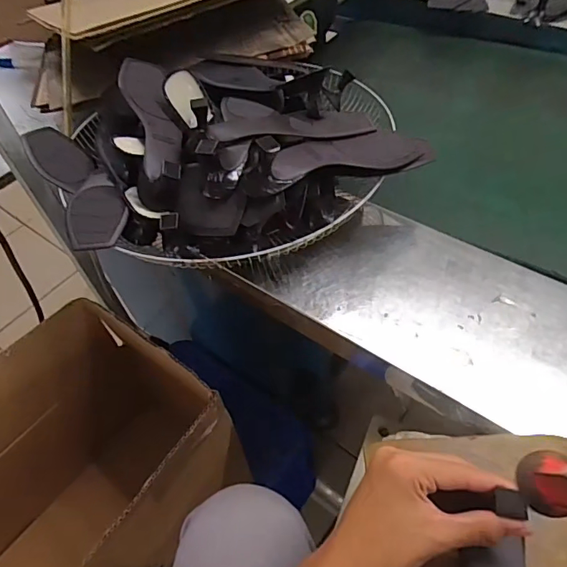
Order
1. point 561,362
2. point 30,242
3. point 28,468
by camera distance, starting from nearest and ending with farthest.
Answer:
point 561,362 → point 28,468 → point 30,242

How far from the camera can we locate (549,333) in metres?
0.497

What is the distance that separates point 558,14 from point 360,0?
1.292 feet

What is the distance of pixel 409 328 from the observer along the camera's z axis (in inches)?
20.43

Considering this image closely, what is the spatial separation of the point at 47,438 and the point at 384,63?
36.39 inches

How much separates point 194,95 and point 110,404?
58.7 cm

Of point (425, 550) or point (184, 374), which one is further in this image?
point (184, 374)

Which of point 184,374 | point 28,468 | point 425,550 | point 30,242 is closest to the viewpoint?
point 425,550

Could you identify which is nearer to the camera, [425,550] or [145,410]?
[425,550]

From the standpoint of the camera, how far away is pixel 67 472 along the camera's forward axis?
90.2 centimetres

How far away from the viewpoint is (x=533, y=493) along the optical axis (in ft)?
0.917

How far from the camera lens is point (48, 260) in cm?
158.0

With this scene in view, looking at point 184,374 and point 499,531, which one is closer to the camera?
point 499,531

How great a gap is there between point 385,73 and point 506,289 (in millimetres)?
564

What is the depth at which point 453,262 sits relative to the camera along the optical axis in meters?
0.563

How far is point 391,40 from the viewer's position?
956mm

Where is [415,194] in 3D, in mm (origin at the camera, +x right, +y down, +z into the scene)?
(192, -129, 698)

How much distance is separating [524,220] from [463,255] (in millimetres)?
143

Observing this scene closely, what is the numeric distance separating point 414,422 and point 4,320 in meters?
1.435

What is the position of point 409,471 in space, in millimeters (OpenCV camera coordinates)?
(85, 127, 325)

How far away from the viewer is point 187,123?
57.5cm

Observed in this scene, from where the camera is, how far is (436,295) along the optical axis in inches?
21.31

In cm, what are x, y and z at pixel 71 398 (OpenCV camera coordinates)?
(-36.7, 19.9, 83.1)
